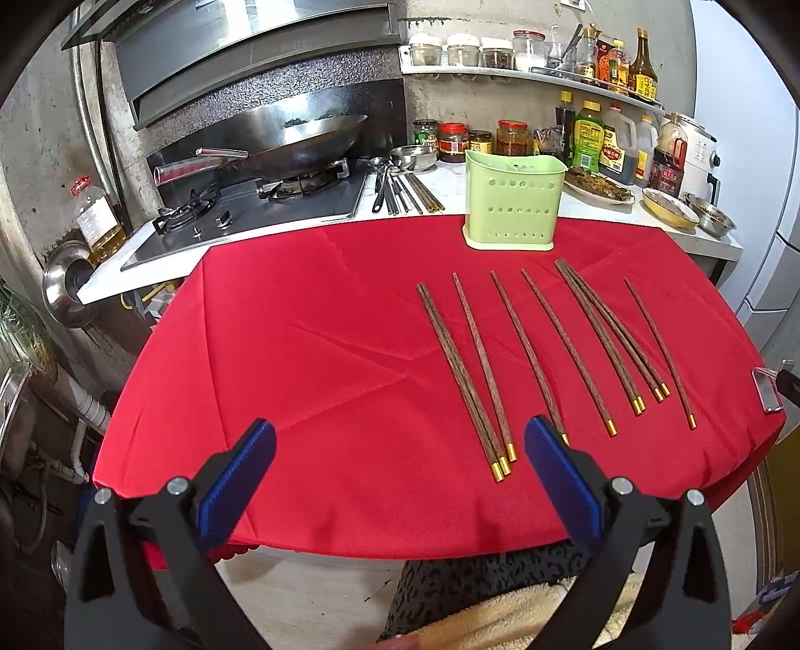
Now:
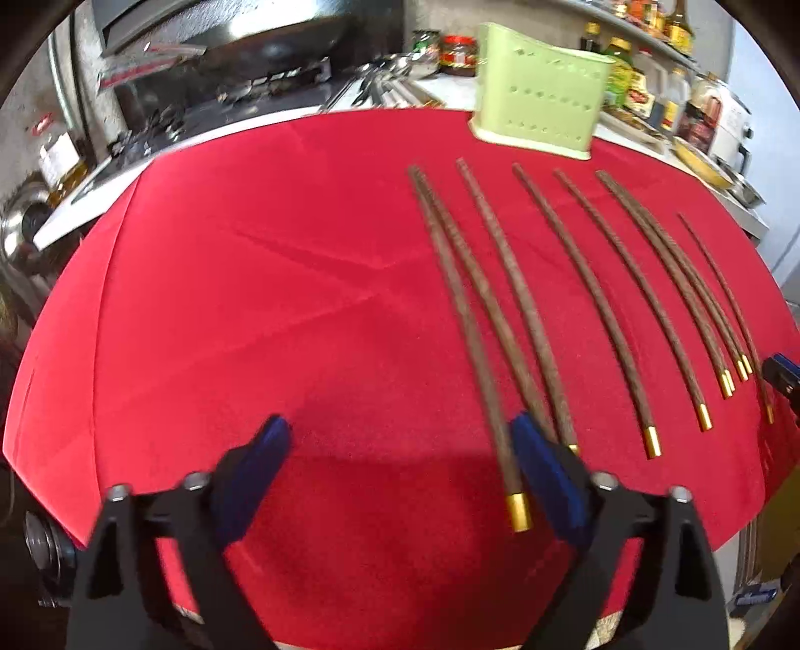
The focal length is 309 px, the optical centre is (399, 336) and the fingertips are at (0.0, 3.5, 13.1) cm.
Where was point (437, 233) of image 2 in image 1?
[440, 336]
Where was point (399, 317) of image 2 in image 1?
[423, 389]
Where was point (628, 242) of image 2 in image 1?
[566, 321]
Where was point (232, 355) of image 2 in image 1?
[327, 413]
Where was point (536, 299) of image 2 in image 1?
[500, 376]
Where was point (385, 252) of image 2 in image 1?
[410, 348]
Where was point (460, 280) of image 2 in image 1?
[457, 367]
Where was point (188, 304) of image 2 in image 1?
[288, 381]
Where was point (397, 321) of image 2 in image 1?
[422, 391]
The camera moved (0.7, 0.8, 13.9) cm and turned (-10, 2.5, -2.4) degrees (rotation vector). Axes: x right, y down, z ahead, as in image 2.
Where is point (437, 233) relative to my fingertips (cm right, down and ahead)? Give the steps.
In image 1: (440, 336)
Lens distortion: too large to triangulate
Depth by eye ≈ 17.8 cm
Right of the camera ≈ 2.3 cm
Down from the camera ≈ -6.2 cm
Offset = (right, down, depth) − fingertips = (2.3, -6.2, 17.8) − (0.0, 3.5, 13.1) = (2.3, -9.7, 4.7) cm
Would the fingertips close on that exact spot? no
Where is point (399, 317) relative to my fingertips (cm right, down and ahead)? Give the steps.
In image 1: (423, 389)
Lens distortion: too large to triangulate
Depth by eye ≈ 14.9 cm
Right of the camera = (x − centre x) × depth ÷ focal length = (399 − 399) × 14.9 ÷ 309 = 0.0 cm
Down from the camera = (y − centre y) × depth ÷ focal length = (317 − 336) × 14.9 ÷ 309 = -0.9 cm
Offset = (right, down, depth) − fingertips = (0.0, -0.9, 14.9) − (0.0, 3.5, 13.1) = (0.0, -4.4, 1.8) cm
Would the fingertips close on that exact spot? no
